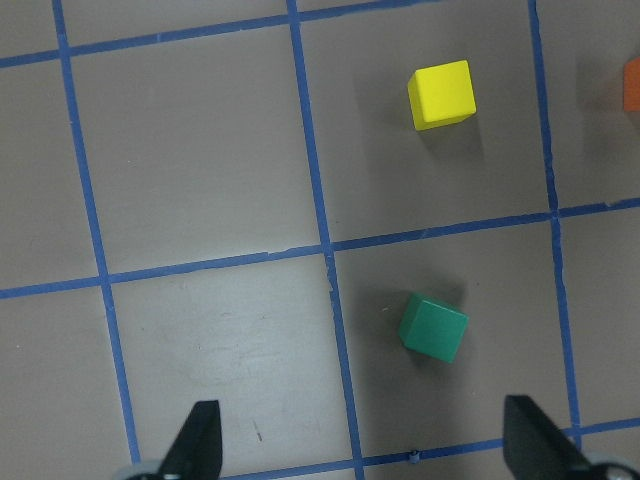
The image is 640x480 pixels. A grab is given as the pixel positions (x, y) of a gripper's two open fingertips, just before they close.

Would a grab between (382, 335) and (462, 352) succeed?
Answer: Yes

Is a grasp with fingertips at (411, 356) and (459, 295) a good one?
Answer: Yes

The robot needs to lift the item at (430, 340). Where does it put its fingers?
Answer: [[395, 346], [456, 294]]

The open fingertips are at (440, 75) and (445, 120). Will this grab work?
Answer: No

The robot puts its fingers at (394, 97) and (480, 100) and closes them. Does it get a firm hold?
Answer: Yes

